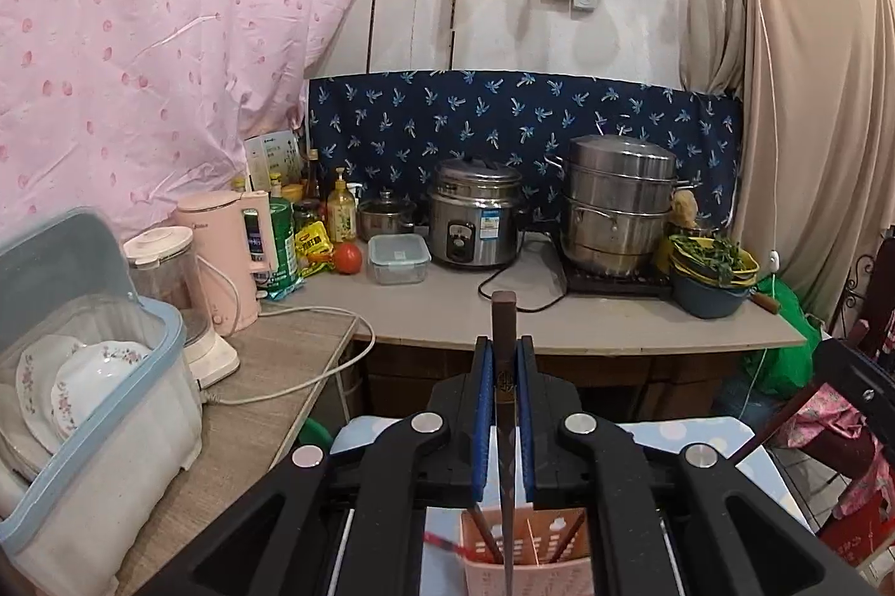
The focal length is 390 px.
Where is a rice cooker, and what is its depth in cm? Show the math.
Pixel: (476, 196)
Endpoints: (430, 208), (518, 217)
Size in pixels = sqrt((518 - 430)^2 + (217 - 208)^2) = 88 px
True size ≈ 22.4 cm
Distance = focal length * true size / size in pixels = 390 * 22.4 / 88 = 99.3 cm
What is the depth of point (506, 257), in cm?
102.7
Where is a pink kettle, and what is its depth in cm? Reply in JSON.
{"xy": [215, 221], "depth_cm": 52.6}
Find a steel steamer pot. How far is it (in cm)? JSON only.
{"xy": [621, 181], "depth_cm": 83.5}
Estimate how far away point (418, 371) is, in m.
0.871
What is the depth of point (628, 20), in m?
1.130
